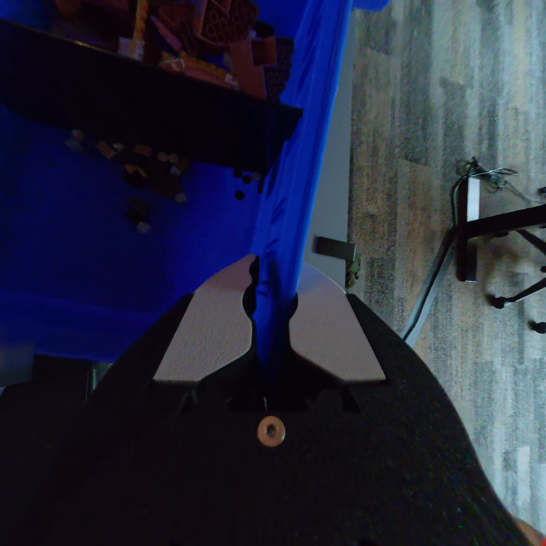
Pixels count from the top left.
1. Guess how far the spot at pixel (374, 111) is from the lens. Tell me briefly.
Estimated at 43.5 in.
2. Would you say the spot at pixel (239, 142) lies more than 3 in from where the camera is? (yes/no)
yes
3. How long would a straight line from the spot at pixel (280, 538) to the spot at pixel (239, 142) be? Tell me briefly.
Straight line: 7.0 in.
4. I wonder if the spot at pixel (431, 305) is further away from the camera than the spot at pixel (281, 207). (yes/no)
yes
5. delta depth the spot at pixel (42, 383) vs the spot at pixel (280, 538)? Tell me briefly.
Something like 7.1 in.
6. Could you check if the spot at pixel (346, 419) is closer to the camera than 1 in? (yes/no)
no
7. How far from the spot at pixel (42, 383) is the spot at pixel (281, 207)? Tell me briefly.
Looks like 11.0 in.
